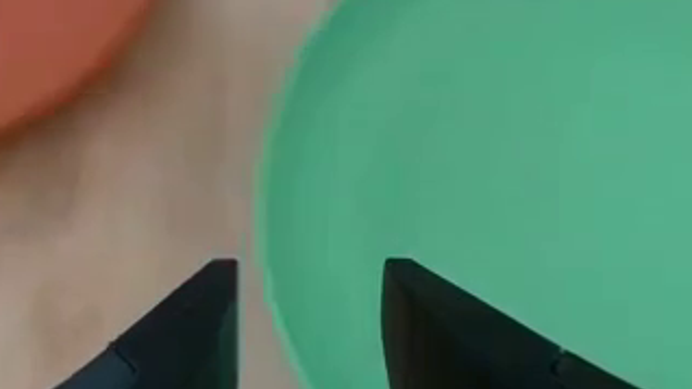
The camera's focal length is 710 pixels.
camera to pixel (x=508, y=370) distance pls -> about 72 mm
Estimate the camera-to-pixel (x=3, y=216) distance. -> about 283 mm
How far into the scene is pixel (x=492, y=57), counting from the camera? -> about 281 mm
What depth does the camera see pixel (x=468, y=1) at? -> about 282 mm
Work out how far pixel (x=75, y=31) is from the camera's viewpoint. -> about 312 mm
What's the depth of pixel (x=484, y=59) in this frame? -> about 281 mm
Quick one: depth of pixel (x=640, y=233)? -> about 260 mm
